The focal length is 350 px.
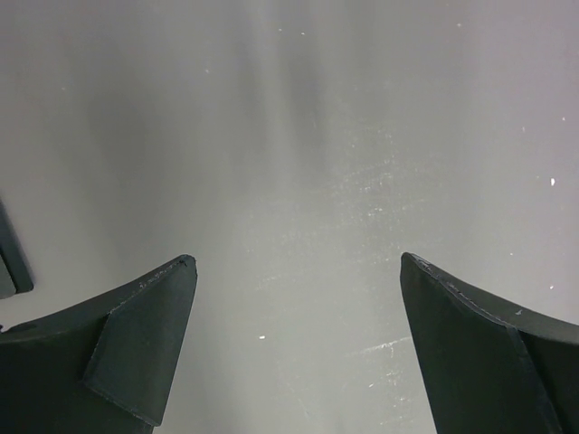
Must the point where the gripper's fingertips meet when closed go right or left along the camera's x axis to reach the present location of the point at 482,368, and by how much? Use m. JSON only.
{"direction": "right", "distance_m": 0.043}

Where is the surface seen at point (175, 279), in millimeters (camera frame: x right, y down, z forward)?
(-42, 22, 125)

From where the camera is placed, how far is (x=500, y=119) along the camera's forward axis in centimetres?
26.9

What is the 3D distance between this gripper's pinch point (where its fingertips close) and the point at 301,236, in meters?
0.117

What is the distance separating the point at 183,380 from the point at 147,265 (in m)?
0.104

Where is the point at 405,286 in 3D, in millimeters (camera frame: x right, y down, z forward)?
(45, 27, 141)

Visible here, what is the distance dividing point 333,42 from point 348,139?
6.4cm

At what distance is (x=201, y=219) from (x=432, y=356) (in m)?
0.178

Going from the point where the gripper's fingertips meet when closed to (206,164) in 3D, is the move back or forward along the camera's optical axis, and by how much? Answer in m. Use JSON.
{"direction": "forward", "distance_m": 0.087}

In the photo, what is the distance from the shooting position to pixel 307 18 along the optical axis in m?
0.221

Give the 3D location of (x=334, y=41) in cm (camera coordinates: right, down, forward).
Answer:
(2.6, -11.5, 22.9)

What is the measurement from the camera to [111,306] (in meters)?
0.089

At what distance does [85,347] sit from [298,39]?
8.33 inches

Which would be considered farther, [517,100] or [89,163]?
[517,100]

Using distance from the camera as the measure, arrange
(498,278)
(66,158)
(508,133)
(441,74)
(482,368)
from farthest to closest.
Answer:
(498,278), (508,133), (441,74), (66,158), (482,368)

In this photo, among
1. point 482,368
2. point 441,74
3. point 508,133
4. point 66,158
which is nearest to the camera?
point 482,368

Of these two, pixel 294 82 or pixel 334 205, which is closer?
pixel 294 82

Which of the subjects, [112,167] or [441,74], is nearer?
[112,167]

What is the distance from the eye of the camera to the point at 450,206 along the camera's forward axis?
283 mm

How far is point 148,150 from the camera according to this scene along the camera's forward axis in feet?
0.743

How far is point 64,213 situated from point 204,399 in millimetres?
183

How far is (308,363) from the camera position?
0.303m

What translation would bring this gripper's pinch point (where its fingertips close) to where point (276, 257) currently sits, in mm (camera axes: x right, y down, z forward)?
(-14, 11, 118)

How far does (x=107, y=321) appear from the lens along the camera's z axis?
8.2 cm

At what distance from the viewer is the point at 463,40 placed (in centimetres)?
24.5

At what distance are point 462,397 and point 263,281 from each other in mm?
191

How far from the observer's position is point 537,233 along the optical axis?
0.310m
